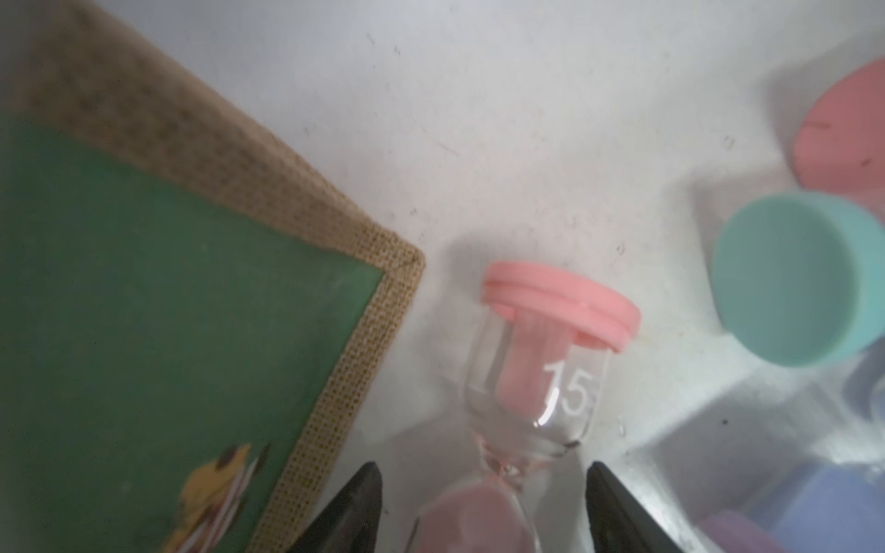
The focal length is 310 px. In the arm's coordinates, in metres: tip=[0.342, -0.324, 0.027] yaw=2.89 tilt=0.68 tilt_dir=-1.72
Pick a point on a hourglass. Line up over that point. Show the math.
Hourglass: pixel (548, 315)
Where the gripper would land: (462, 454)
Offset right in the picture ≈ 0.025 m
Offset up in the picture ≈ 0.040 m
Picture right, in the arm's axes = (cos(yaw), sin(yaw)) = (cos(2.89), sin(2.89)) = (-0.969, 0.249)
Picture up, in the arm's axes = (-sin(yaw), cos(yaw)) = (-0.249, -0.969)
Move = offset right × picture right + offset up × picture up = 0.025 × (-0.969, 0.249) + 0.040 × (-0.249, -0.969) = (-0.034, -0.033) m
Target = tip + move = (0.342, -0.324) + (-0.034, -0.033) = (0.308, -0.357) m
Distance to move = √((-0.034)² + (-0.033)²) = 0.047 m
Lined up to begin with (within 0.02 m)? 0.047 ≥ 0.02, so no
